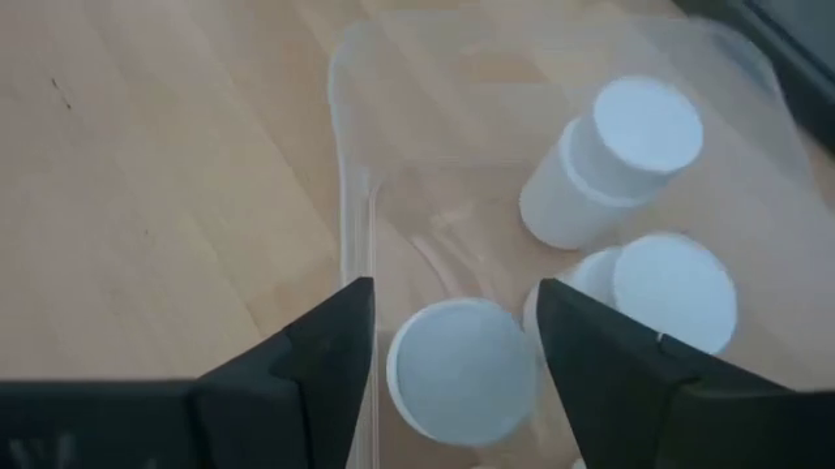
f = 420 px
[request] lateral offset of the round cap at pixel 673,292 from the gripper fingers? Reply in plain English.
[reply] 5.9 centimeters to the right, roughly.
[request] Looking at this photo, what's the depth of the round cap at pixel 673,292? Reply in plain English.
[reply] It's 11.3 centimeters away.
